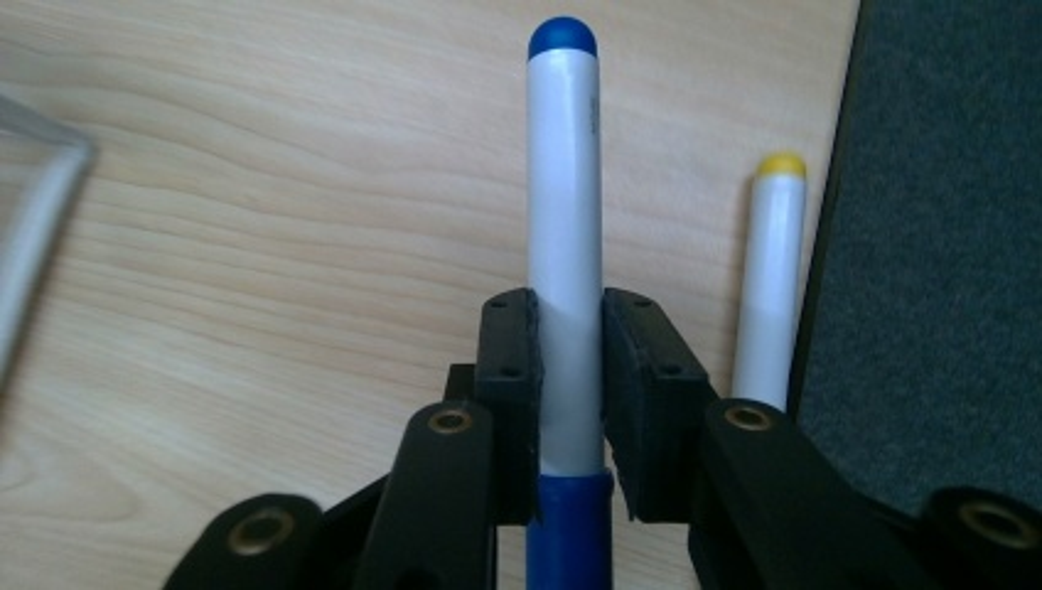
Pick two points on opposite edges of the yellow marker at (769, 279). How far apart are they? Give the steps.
Real size ≈ 1.5 cm
Endpoints: (742, 277), (796, 282)
Size in pixels = √((796 − 742)² + (282 − 277)²) = 54 px
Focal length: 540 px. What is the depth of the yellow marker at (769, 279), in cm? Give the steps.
Depth = focal length × real size / size in pixels = 540 × 1.5 / 54 = 15.0 cm
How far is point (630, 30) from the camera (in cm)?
18.5
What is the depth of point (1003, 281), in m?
0.777
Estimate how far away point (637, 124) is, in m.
0.178
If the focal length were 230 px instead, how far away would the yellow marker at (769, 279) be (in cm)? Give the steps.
Depth = focal length × real size / size in pixels = 230 × 1.5 / 54 = 6.4 cm
